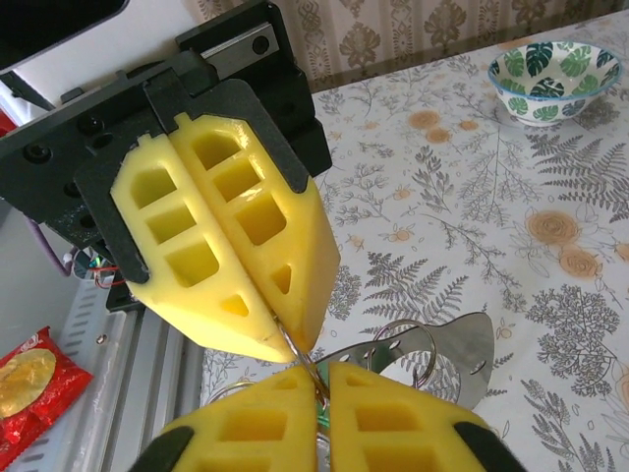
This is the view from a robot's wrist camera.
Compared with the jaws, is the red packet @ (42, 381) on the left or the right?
From what I can see, left.
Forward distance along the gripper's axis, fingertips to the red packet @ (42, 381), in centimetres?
Around 16.9 cm to go.
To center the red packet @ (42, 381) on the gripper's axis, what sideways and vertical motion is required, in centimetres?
Go 23.0 cm to the left and 17.3 cm down.
